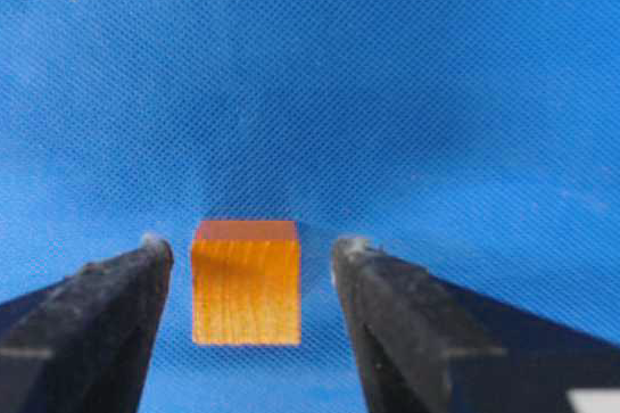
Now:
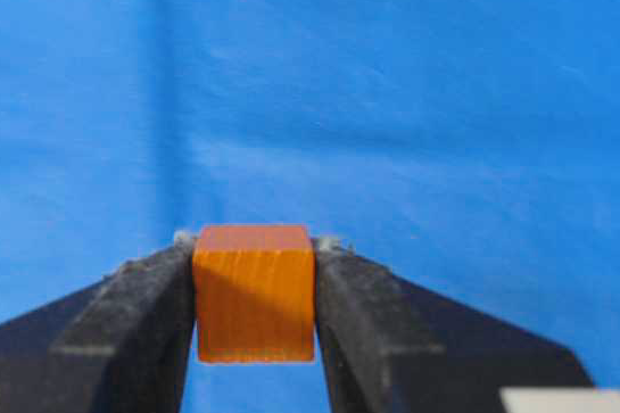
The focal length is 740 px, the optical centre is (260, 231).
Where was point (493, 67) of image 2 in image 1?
[436, 189]
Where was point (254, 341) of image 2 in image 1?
moved
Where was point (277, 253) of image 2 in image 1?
moved
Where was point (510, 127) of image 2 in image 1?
[477, 285]
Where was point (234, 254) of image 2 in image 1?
moved
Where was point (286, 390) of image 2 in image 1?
out of view
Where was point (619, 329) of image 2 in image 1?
out of view
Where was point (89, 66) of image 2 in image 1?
out of view
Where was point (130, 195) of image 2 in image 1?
out of view
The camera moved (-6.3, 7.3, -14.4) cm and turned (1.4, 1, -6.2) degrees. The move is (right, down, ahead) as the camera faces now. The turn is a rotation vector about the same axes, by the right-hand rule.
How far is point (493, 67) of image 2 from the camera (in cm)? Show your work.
In image 1: (436, 189)
Lens distortion: small
Corrected for the turn = (436, 189) rotated by (-1.4, -1, 6.2) degrees = (425, 226)
Disparity in y = 226 - 67 = 159 px
Pixels from centre = 226 - 231 = -5 px
Depth = (focal length * move down - pixels from centre * move ahead) / disparity = (740 * 7.3 - (-5) * (-14.4)) / 159 = (5402 - 72) / 159 = 5330 / 159 = 33.5 cm
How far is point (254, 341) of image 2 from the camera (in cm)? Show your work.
In image 1: it moved, so can't triangulate
Estimated depth ≈ 15.2 cm
